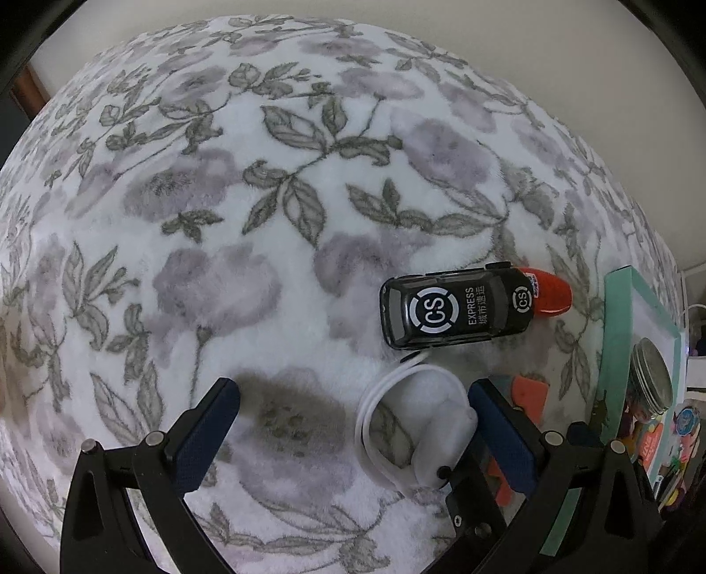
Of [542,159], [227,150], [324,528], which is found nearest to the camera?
[324,528]

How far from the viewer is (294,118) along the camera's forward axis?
0.465ft

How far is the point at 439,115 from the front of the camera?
0.523ft

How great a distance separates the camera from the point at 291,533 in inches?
3.87

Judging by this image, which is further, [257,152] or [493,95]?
[493,95]

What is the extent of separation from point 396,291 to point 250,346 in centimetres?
6.8

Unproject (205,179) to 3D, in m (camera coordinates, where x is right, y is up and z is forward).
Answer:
(-0.083, 0.070, 0.127)

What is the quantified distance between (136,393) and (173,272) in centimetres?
6.7

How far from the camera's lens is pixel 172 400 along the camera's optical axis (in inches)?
4.10

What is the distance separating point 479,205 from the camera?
14.6 cm

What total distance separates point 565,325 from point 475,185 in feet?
0.37

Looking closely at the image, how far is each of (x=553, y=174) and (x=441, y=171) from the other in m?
0.13

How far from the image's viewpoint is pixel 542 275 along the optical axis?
125mm

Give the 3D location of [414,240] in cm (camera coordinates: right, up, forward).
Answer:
(3.2, 3.3, 13.5)

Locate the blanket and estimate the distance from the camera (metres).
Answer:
(221, 221), 0.124 metres

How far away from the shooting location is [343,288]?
4.95 inches

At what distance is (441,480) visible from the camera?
9.1cm

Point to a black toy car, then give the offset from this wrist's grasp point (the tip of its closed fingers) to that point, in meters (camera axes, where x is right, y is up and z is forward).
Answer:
(457, 309), offset (0.040, 0.032, -0.033)

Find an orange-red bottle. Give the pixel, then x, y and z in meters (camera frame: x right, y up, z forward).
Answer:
(550,292), at (0.110, 0.006, 0.122)

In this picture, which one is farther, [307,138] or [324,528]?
[307,138]
